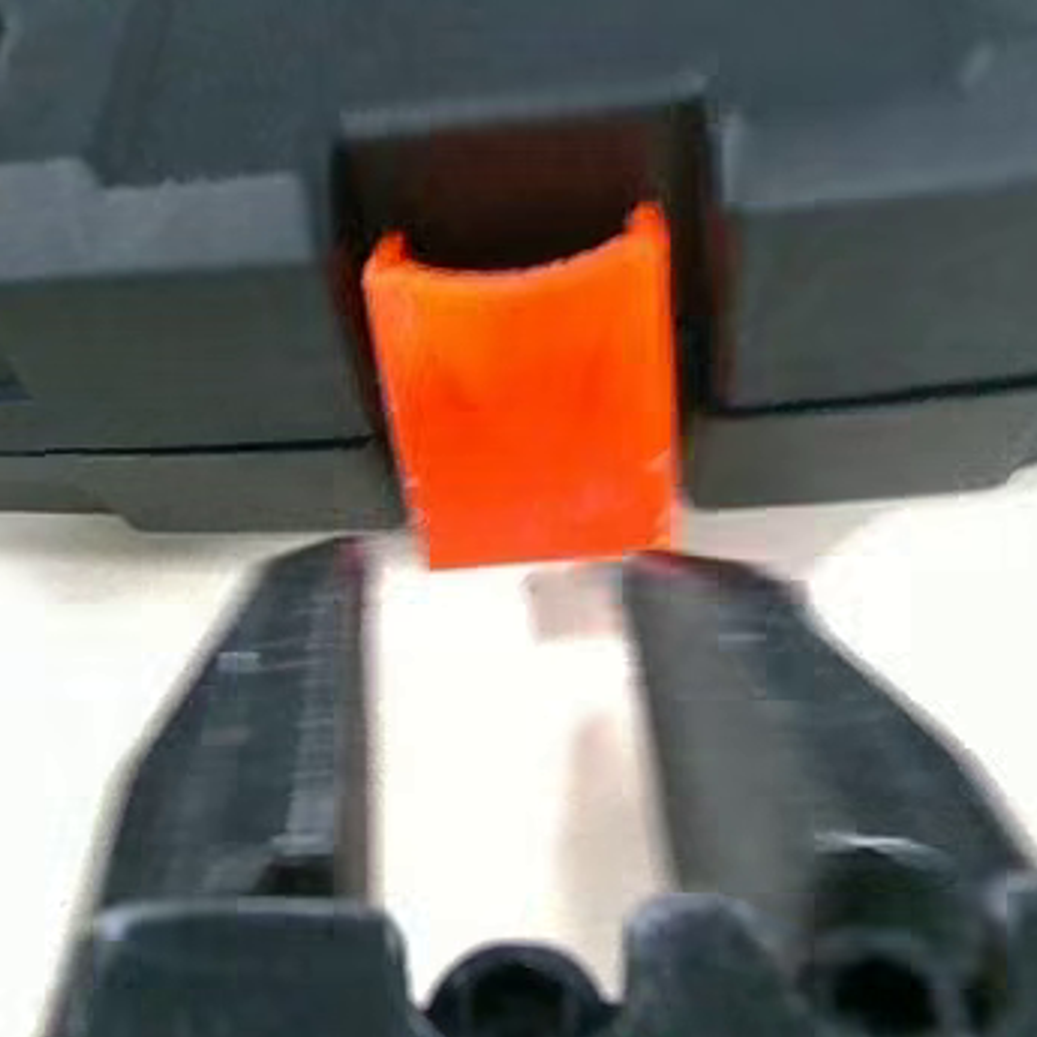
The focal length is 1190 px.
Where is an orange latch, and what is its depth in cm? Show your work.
Pixel: (527, 377)
Opposite edges: (388, 409), (674, 375)
Apparent size = sqrt((674 - 388)**2 + (409 - 375)**2) = 288 px
Real size ~ 2.9 cm
Distance = focal length * real size / apparent size = 1190 * 2.9 / 288 = 12.0 cm
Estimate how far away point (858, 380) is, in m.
0.13
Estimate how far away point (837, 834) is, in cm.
6.8
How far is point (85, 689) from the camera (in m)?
0.15
